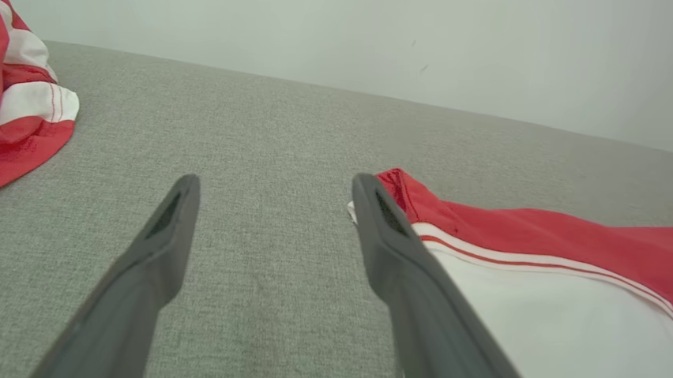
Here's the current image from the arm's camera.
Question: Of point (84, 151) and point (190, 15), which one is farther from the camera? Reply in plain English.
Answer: Point (190, 15) is deeper.

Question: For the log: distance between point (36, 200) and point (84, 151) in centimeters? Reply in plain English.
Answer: The distance is about 4.7 cm.

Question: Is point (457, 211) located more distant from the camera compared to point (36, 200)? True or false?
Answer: true

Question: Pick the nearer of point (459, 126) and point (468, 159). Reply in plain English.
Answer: Point (468, 159), by the look of it.

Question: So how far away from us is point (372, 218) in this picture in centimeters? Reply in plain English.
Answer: Approximately 9.2 cm.

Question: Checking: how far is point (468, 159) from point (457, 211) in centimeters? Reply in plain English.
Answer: About 10.4 cm, straight-line.

